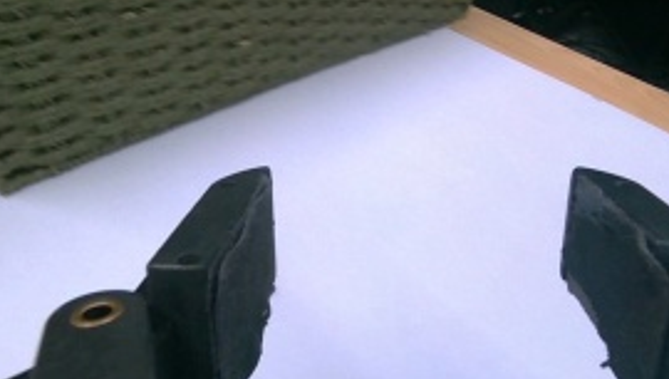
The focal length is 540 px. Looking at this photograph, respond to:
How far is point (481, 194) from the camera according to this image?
300mm

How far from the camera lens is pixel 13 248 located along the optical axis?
260 millimetres

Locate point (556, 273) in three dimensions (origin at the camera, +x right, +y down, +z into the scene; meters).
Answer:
(0.110, 0.042, 0.260)

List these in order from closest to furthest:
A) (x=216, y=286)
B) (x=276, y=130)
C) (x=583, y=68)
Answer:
(x=216, y=286)
(x=276, y=130)
(x=583, y=68)

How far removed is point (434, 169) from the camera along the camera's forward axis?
31.4cm

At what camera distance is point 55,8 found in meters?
0.25

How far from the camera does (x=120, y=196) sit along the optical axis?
0.944 ft

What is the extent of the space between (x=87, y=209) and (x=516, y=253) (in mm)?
217

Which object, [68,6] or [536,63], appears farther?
[536,63]

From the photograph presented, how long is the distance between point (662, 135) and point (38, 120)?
14.85 inches

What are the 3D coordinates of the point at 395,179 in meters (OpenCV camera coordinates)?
(0.035, -0.006, 0.306)

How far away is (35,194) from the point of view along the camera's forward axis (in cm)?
28.6

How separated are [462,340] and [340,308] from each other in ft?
0.18

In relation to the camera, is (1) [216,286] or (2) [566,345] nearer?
(1) [216,286]

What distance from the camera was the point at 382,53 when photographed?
413 millimetres

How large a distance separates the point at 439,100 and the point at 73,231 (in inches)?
9.31

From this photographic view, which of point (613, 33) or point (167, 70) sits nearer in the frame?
point (167, 70)

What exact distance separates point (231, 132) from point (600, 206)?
27.0 cm

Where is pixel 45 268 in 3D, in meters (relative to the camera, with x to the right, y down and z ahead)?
(-0.129, 0.035, 0.252)

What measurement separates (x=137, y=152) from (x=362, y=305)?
160 mm

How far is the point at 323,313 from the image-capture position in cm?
24.0

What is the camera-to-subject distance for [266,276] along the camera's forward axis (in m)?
0.09

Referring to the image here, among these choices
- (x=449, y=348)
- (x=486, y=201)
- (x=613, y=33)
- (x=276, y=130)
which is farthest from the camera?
(x=613, y=33)
